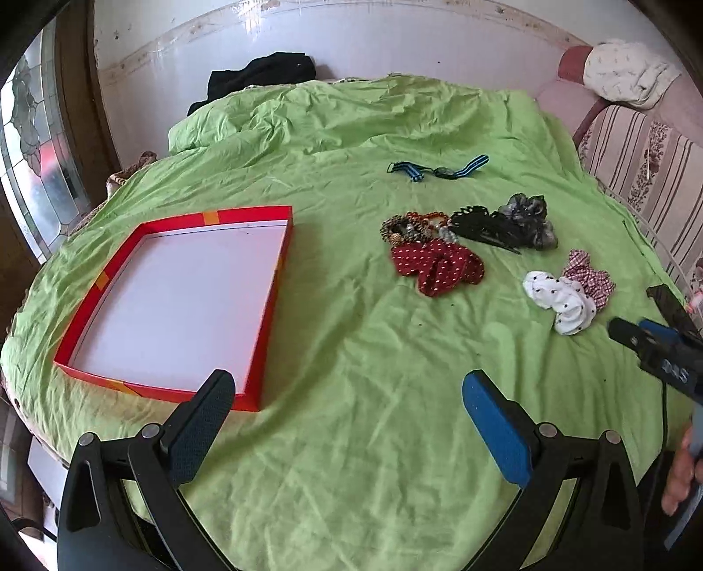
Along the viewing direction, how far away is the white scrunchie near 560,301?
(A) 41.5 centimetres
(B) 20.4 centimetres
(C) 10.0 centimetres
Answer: (B)
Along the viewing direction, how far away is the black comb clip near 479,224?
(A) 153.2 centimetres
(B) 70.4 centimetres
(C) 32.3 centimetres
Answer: (C)
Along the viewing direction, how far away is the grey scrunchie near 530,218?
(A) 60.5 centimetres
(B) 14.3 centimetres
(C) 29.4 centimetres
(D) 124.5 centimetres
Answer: (C)
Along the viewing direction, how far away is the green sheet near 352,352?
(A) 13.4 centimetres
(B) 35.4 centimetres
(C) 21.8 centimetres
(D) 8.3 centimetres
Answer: (C)
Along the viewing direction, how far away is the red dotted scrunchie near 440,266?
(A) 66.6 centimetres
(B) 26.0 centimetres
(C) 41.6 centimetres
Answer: (B)
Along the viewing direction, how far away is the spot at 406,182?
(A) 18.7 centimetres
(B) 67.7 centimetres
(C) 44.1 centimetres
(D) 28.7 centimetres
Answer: (C)
